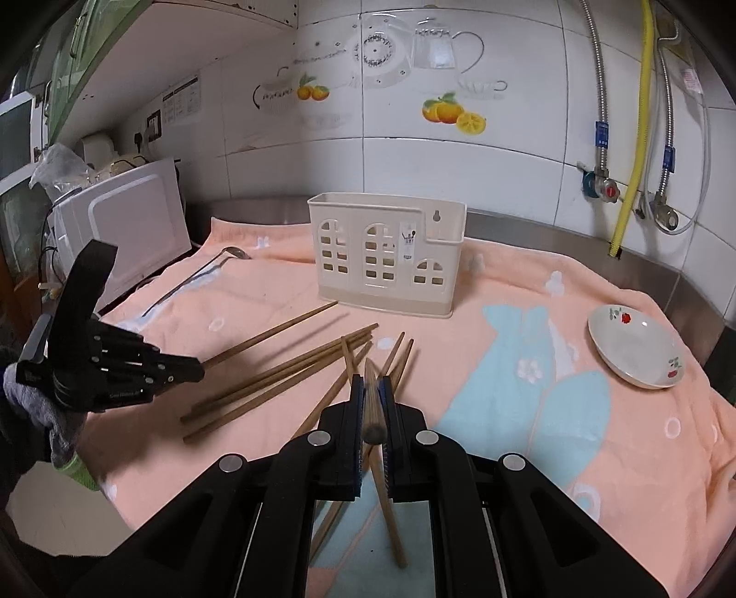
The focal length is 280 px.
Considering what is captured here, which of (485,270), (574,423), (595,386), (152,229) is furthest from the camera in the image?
(152,229)

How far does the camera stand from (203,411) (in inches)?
9.38

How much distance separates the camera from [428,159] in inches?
15.53

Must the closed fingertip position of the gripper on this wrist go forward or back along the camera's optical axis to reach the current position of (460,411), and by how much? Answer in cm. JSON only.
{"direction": "forward", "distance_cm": 11.5}

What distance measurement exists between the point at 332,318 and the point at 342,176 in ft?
0.866

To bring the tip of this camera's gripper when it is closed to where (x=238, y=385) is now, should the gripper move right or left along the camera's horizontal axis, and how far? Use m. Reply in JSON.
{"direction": "left", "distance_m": 0.136}

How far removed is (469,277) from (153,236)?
0.643 meters

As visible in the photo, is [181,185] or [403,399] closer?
[403,399]

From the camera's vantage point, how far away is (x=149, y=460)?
181 mm

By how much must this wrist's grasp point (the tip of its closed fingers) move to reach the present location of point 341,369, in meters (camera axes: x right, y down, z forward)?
(-0.028, 0.022, 0.163)

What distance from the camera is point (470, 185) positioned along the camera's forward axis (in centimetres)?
39.4

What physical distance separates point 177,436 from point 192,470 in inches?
1.75

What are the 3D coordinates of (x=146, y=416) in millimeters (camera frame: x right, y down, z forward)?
(-237, 112, 221)

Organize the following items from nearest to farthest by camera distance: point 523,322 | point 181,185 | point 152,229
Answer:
point 523,322 < point 152,229 < point 181,185

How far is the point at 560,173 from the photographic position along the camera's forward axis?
0.323m

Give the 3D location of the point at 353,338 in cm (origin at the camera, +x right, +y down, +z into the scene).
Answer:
(-1.6, 2.9, 32.8)

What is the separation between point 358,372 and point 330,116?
417 millimetres

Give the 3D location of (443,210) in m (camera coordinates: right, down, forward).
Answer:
(0.098, -0.133, 0.340)

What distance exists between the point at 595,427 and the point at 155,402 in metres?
0.471

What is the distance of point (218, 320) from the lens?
1.189 ft

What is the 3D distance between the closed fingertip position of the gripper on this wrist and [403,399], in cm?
14.3

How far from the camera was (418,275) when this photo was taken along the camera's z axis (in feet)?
1.115

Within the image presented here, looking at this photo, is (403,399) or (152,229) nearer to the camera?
(403,399)

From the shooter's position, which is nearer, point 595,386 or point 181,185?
point 595,386

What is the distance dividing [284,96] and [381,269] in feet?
1.278

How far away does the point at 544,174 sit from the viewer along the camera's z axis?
1.101 feet

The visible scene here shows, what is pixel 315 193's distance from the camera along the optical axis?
495 mm
